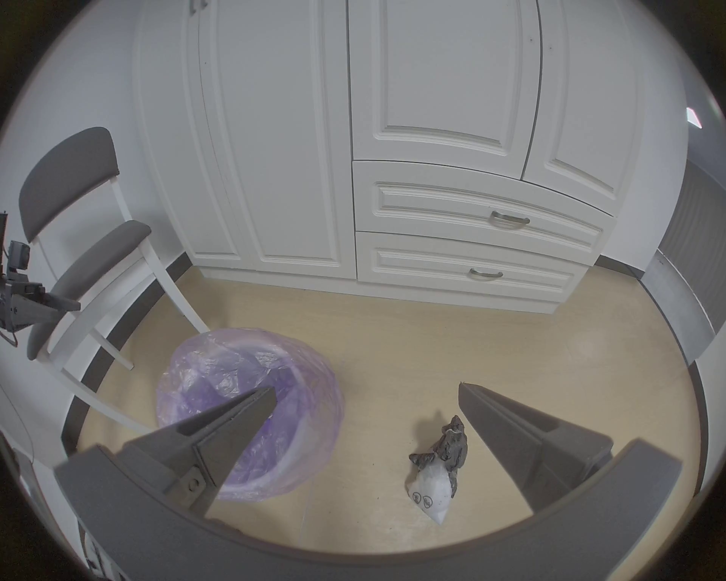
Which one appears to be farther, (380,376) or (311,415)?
(380,376)

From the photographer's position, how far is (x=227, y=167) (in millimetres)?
429

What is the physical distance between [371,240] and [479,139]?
36.3cm

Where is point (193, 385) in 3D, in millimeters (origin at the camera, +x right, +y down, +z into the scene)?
(-280, 156, 239)

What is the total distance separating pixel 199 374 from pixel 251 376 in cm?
9.7

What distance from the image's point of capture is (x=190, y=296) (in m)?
0.725

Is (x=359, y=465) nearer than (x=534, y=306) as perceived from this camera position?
Yes

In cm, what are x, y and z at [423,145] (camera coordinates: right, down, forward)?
(12.9, -30.8, 34.7)

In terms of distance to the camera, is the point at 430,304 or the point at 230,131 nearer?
the point at 230,131

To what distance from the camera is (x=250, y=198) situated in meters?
0.497

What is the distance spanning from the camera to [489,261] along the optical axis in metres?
0.510

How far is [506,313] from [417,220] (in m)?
0.510

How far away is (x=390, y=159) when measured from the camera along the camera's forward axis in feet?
1.252

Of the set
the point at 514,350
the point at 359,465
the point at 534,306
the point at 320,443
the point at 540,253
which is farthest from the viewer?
the point at 534,306

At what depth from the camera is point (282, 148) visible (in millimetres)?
392

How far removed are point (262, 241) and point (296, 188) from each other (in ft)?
0.769

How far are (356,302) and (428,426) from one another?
0.449m

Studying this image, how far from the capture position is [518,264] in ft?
1.628

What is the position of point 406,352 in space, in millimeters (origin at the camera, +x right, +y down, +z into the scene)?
(128, 179, 546)

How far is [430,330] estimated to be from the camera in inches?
23.63

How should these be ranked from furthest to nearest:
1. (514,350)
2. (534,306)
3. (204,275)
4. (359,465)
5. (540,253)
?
(204,275), (534,306), (514,350), (540,253), (359,465)

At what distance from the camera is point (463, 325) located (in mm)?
606

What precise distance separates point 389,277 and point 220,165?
0.620 metres
